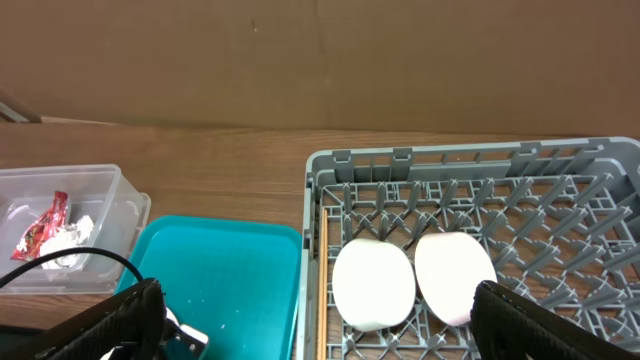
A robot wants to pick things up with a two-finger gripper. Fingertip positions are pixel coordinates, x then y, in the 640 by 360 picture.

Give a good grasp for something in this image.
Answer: [[516, 215], [550, 229]]

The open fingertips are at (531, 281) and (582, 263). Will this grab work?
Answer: No

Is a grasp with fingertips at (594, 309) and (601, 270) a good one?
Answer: No

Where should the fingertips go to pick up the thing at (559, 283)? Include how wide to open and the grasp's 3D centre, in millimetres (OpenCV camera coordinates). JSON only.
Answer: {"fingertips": [[534, 247], [578, 306]], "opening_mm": 87, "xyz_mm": [334, 136, 450]}

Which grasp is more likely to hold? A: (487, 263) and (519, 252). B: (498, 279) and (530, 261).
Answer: A

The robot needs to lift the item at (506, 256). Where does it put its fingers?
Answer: [[492, 248], [512, 268]]

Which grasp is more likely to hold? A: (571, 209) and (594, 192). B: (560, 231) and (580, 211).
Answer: B

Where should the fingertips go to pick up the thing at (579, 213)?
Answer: [[567, 211], [574, 232]]

